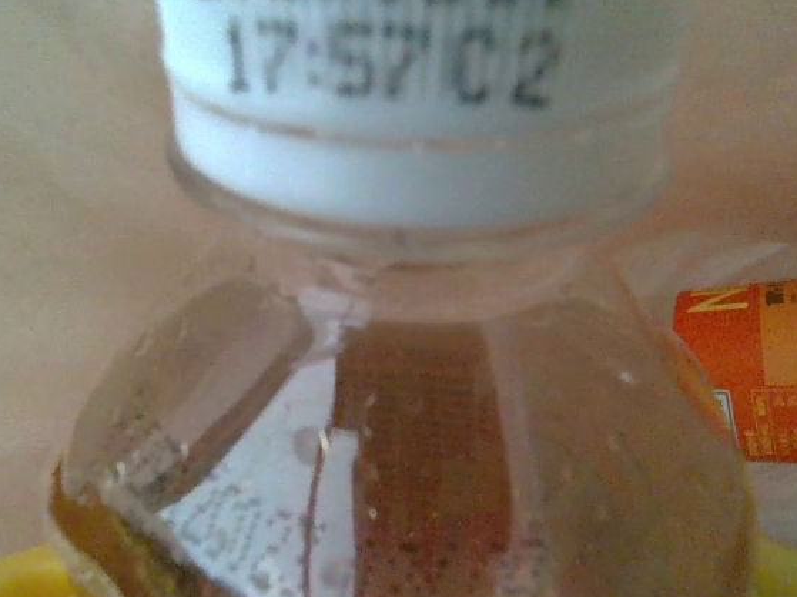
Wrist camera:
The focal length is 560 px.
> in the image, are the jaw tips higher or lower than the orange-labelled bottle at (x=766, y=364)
The jaw tips are lower in the image.
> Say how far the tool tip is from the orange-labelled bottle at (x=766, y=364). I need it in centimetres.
I'd put it at 14.3 cm.
